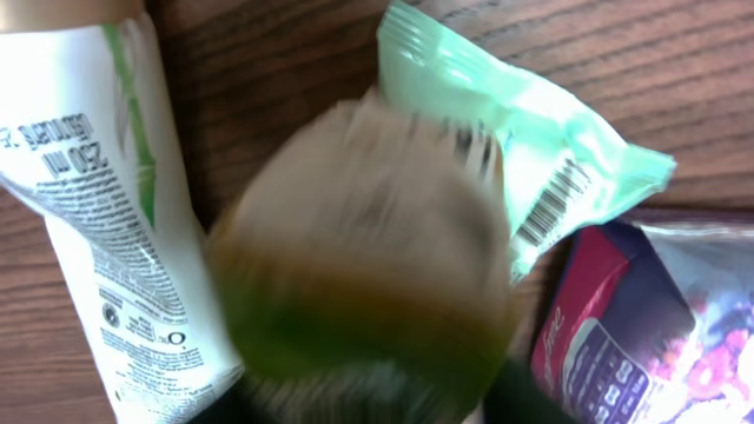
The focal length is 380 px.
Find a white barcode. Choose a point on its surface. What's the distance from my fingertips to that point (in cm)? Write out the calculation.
Where the fingertips would meet: at (374, 349), depth ~ 9.5 cm
White barcode: at (569, 184), depth ~ 9.8 cm
Forward = object depth - fingertip depth = 9.8 - 9.5 = 0.3 cm
Right of the fingertips ~ 5.0 cm
Down from the fingertips ~ -4.1 cm
Distance = sqrt(forward**2 + right**2 + down**2) = sqrt(0.3**2 + 5.0**2 + (-4.1)**2) = 6.5 cm
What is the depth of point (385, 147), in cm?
8.5
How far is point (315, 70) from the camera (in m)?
0.114
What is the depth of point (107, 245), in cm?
10.3
